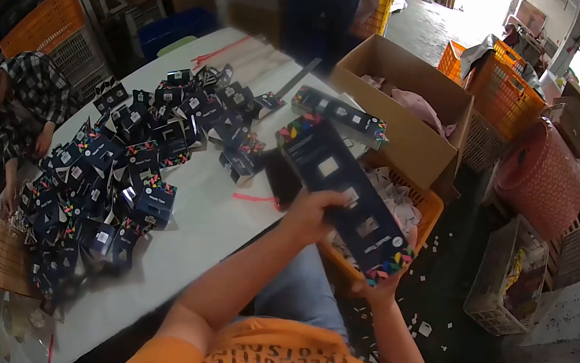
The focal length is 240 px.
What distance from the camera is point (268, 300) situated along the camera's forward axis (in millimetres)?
481

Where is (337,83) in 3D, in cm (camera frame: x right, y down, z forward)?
(17.0, -34.9, 78.2)

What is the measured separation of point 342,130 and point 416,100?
387mm

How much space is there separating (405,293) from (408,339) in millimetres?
808

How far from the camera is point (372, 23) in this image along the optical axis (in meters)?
1.174

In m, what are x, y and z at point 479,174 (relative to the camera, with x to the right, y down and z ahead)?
(1.388, -0.065, 1.322)

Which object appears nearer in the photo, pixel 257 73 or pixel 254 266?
pixel 254 266

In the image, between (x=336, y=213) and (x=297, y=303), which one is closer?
(x=336, y=213)

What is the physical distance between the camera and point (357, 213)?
0.336 meters

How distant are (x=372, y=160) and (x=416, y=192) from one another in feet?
0.878

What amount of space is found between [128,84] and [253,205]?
86.5cm

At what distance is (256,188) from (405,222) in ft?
2.100

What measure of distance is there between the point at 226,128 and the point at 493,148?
1.769 meters

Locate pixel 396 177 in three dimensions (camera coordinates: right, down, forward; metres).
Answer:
(0.459, -0.020, 0.949)

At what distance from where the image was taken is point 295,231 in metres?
0.333

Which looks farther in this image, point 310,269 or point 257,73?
point 257,73

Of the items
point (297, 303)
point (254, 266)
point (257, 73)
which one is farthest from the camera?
point (257, 73)

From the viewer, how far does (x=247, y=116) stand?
0.622 m

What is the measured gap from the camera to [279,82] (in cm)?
74.0

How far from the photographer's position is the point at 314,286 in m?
0.482

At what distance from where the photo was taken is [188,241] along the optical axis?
484mm

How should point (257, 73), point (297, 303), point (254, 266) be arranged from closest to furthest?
point (254, 266), point (297, 303), point (257, 73)

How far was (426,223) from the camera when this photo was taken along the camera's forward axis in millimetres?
832
